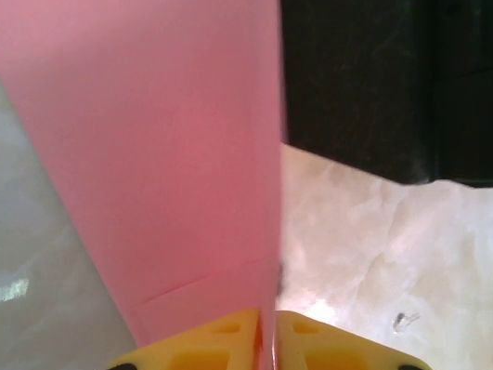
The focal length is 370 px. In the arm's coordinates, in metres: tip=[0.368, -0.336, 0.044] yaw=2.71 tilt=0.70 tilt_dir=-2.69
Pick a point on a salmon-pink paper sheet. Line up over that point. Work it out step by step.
Salmon-pink paper sheet: pixel (137, 73)
Spot straight below the gripper: (229, 305)
Error right in the image ≈ -0.030 m
Error up in the image ≈ 0.070 m
Image right, in the arm's axes = (cos(yaw), sin(yaw)) = (cos(2.71), sin(2.71)) = (-0.908, 0.418)
Image up, in the arm's axes = (-sin(yaw), cos(yaw)) = (-0.418, -0.908)
Move = error right × image right + error up × image up = -0.030 × (-0.908, 0.418) + 0.070 × (-0.418, -0.908) = (-0.002, -0.076) m
Goal = tip + move = (0.368, -0.336) + (-0.002, -0.076) = (0.366, -0.412) m
Distance to move = √((-0.002)² + (-0.076)²) = 0.076 m
Already lined up (within 0.02 m)? 0.076 ≥ 0.02, so no
